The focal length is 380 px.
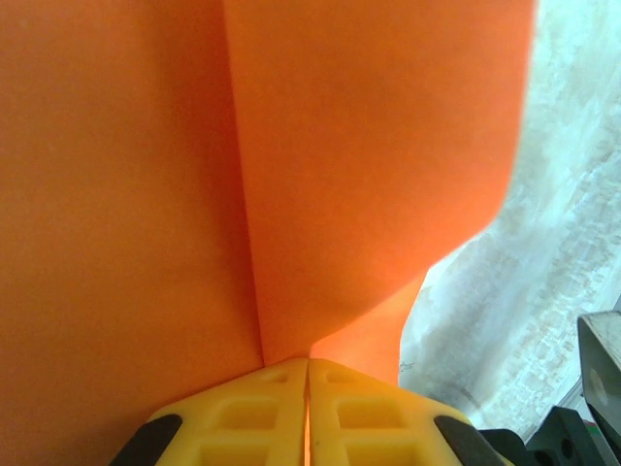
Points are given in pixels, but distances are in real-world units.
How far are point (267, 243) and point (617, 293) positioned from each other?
1.628ft

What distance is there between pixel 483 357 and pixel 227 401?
15.8 centimetres

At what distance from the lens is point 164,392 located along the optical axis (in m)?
0.068

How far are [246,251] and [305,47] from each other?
0.036m

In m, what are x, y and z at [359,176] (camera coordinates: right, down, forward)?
(0.011, -0.012, 0.079)

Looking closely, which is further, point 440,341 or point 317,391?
point 440,341

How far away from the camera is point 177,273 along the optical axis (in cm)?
6.1

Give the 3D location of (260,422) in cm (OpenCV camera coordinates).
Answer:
(-0.8, 3.5, 7.1)

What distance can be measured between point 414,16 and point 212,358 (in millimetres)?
76

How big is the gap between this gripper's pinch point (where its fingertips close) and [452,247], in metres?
0.058

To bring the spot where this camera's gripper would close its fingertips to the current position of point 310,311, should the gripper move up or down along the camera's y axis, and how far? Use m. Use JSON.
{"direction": "up", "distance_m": 0.018}

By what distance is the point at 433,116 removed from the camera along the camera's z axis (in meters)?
0.087

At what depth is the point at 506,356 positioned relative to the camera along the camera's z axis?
21.3cm

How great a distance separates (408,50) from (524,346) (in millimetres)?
218

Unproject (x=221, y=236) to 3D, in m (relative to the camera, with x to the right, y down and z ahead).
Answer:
(-0.014, 0.000, 0.064)

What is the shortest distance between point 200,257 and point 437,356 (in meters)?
0.116

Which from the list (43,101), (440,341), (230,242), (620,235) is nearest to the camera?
(43,101)

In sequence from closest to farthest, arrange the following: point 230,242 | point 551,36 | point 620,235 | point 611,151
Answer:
point 230,242
point 551,36
point 611,151
point 620,235

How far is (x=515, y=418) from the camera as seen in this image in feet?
0.983

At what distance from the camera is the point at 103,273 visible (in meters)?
0.054

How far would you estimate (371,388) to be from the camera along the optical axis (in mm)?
73

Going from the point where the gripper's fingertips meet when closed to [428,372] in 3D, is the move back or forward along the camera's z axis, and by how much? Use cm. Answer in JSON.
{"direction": "forward", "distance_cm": 5.4}

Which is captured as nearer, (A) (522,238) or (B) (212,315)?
(B) (212,315)

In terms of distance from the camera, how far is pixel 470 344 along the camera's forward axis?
0.165 m

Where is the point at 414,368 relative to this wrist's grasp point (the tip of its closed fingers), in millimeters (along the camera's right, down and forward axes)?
(39, 14, 44)

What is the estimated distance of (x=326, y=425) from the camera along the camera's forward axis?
60 mm

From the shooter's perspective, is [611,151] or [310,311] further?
[611,151]
